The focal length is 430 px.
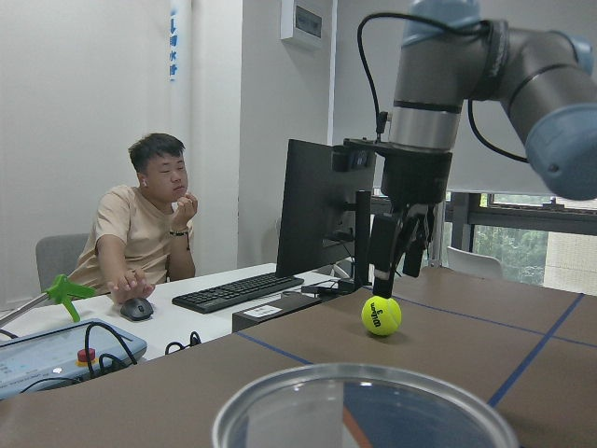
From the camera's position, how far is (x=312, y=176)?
3.407 feet

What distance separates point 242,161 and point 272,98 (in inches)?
16.73

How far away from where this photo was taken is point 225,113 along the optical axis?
7.689 ft

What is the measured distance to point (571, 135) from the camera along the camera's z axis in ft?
1.180

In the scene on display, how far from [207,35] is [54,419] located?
2.290 metres

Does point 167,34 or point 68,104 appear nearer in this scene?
point 68,104

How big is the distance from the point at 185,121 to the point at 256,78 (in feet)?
1.543

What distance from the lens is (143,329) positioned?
1.015 meters

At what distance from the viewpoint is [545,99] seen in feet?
1.292

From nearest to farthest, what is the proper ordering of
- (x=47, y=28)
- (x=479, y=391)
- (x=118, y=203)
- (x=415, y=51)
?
1. (x=415, y=51)
2. (x=479, y=391)
3. (x=118, y=203)
4. (x=47, y=28)

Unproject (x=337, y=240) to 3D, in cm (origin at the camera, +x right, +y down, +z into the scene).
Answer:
(10.7, 4.0, 120.4)

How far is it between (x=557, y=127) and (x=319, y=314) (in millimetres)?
574

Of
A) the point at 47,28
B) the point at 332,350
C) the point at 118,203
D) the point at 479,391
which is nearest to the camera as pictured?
the point at 479,391

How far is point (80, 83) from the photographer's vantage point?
225.7 centimetres

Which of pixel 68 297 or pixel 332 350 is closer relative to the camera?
pixel 332 350

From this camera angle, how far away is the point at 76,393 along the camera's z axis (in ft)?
1.722

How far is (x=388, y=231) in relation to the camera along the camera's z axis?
1.526 ft

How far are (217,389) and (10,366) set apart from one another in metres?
0.449

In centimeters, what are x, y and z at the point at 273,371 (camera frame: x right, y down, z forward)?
(-3.5, 20.4, 60.4)

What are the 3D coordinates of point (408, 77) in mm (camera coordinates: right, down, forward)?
(113, -153, 447)

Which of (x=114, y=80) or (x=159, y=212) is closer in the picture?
(x=159, y=212)

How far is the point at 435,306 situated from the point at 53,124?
209.8 cm

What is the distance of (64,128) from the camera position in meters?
2.224
